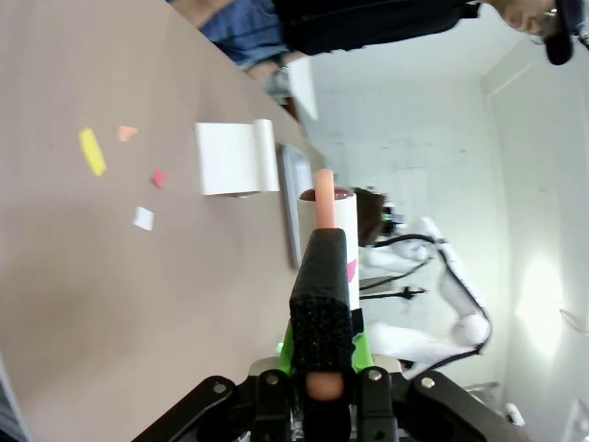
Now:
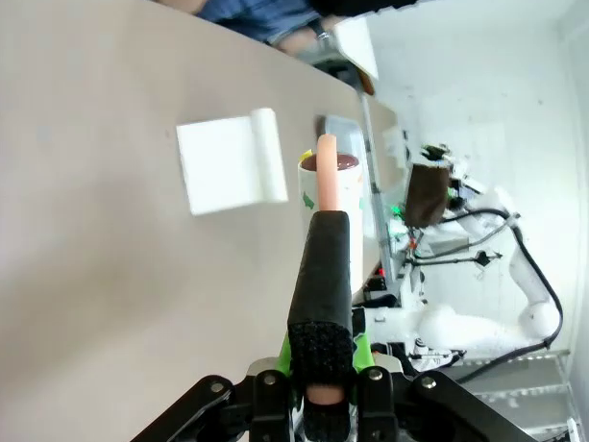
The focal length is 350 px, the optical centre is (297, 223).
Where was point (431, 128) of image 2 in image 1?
[358, 173]
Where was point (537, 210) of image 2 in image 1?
[460, 248]
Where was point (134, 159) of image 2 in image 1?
[171, 139]
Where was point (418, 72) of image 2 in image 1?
[348, 120]
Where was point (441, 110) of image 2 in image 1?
[368, 156]
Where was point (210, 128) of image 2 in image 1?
[223, 129]
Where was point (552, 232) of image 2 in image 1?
[472, 269]
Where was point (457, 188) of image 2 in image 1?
[390, 214]
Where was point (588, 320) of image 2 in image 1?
[513, 349]
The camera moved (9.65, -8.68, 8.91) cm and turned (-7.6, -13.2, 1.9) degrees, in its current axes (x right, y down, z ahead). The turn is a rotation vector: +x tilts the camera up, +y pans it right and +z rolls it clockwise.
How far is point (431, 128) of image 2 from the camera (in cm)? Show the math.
In image 1: (358, 173)
Lens distortion: too large to triangulate
Depth ≈ 349.2 cm
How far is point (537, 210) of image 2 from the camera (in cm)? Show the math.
In image 1: (460, 248)
Lens distortion: too large to triangulate
Depth ≈ 307.2 cm
